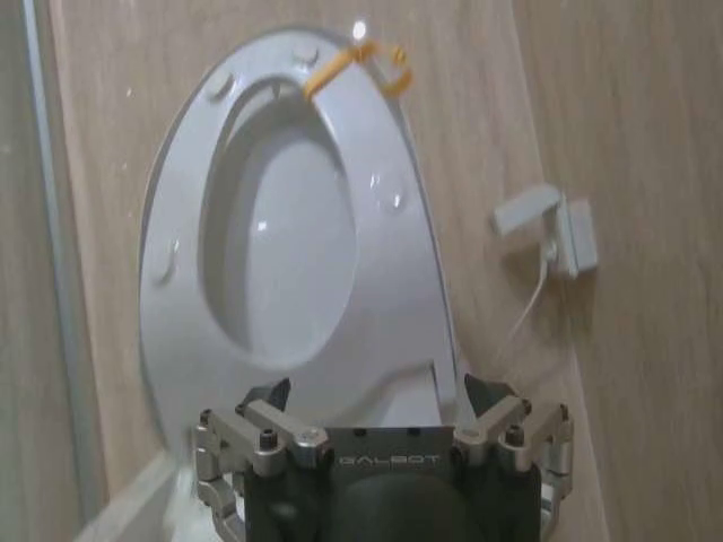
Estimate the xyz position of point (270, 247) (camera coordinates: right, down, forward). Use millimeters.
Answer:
(-134, -30, 530)

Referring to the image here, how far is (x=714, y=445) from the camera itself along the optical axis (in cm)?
45.7

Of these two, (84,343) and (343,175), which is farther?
(84,343)

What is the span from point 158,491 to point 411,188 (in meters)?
0.412

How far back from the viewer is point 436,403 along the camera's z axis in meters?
0.444

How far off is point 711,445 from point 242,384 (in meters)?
0.596

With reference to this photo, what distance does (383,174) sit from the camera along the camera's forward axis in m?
0.437

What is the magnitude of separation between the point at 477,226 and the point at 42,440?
37.42 inches

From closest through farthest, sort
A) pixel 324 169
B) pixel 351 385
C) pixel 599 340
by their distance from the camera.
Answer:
1. pixel 351 385
2. pixel 324 169
3. pixel 599 340

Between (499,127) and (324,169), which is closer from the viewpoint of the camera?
(324,169)

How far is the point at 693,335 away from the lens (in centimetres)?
46.0

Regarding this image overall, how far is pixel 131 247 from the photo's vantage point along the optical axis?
0.827 meters

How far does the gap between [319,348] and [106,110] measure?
78.1 centimetres

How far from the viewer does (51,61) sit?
865 mm

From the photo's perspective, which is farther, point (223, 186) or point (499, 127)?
point (499, 127)

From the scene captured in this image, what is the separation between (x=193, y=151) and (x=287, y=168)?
0.422 feet

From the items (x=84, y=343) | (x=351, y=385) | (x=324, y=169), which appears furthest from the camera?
(x=84, y=343)

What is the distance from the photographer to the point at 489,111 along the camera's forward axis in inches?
29.50

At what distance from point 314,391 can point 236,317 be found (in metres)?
0.145

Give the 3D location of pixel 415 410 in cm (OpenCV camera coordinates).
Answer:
(6.4, 12.4, 44.6)

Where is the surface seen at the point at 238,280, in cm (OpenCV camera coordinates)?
(-17.6, 0.5, 51.9)

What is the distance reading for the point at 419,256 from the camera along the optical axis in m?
0.413

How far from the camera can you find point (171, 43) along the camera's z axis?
848mm
